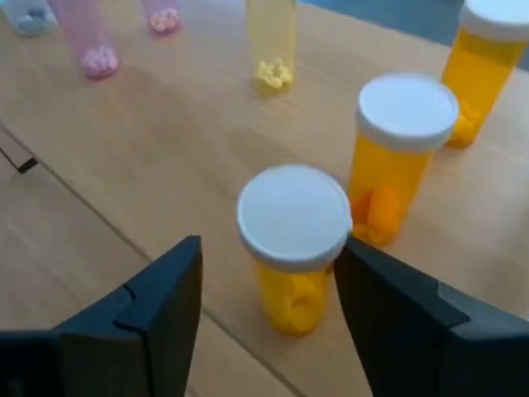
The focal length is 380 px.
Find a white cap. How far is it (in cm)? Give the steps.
Pixel: (292, 209)
Opposite edges: (237, 218), (350, 218)
Apparent size = 350 - 237 = 113 px
Real size ~ 2.6 cm
Distance = focal length * real size / apparent size = 380 * 2.6 / 113 = 8.7 cm
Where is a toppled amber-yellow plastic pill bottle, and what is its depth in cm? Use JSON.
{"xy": [507, 11], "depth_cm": 12.8}
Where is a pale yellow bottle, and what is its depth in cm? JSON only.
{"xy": [270, 64], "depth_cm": 19.9}
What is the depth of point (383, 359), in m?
0.079
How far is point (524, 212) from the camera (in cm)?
15.0
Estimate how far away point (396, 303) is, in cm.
7.2
